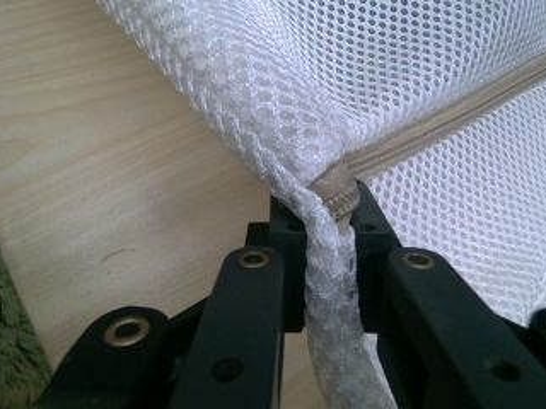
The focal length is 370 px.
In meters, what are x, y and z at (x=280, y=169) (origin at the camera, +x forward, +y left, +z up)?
(0.094, -0.002, 0.009)

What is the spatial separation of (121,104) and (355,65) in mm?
106

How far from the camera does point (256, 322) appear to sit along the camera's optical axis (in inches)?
2.32

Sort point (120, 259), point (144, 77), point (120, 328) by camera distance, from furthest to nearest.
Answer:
point (144, 77), point (120, 259), point (120, 328)

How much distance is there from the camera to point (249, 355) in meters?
0.053

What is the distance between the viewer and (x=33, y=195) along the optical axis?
0.144m

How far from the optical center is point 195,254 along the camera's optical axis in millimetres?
146

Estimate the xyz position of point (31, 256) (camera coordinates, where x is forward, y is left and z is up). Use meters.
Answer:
(0.135, 0.086, -0.019)

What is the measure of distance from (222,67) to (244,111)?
0.014 metres

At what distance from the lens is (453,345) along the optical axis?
2.05 inches

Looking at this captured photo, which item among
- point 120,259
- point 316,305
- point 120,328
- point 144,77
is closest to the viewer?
point 120,328

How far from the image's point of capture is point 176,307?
137 mm

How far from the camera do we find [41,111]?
160mm

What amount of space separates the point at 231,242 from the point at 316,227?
7.3 centimetres

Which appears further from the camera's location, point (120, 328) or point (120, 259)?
point (120, 259)

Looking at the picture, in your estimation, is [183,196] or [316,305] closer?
[316,305]

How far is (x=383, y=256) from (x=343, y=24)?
0.125 meters

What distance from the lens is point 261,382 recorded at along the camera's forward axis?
4.8 cm

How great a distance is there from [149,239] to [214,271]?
0.092ft

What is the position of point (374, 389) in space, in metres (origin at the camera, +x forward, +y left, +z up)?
(0.082, -0.023, -0.042)

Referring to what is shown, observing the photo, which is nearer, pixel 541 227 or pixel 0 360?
pixel 0 360

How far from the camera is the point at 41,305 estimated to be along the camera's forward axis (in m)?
0.129

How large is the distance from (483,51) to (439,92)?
39 mm
